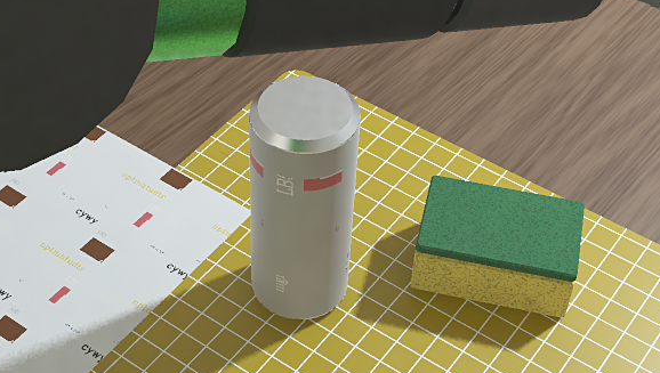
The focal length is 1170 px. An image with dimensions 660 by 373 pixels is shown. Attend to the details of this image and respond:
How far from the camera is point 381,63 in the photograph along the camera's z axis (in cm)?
78.7

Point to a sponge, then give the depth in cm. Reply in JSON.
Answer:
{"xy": [498, 245], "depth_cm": 62.8}

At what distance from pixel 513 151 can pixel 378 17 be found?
0.41 metres

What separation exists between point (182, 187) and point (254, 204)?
0.405 ft

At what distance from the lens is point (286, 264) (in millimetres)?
598

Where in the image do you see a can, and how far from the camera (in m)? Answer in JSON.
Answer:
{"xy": [302, 194], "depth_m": 0.560}

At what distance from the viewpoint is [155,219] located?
681mm

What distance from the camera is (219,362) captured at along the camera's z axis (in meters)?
0.61

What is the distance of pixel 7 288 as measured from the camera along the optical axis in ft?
2.11

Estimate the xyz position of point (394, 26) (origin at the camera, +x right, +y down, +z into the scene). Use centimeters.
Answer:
(1.8, -4.6, 33.8)

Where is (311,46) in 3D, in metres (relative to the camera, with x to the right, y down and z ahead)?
(-0.005, -0.040, 0.336)

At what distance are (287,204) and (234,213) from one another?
12.6 cm

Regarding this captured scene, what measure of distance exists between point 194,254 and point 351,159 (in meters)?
0.14

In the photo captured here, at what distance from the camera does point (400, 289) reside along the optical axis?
653 millimetres

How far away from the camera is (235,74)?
0.77m

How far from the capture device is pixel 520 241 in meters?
0.63
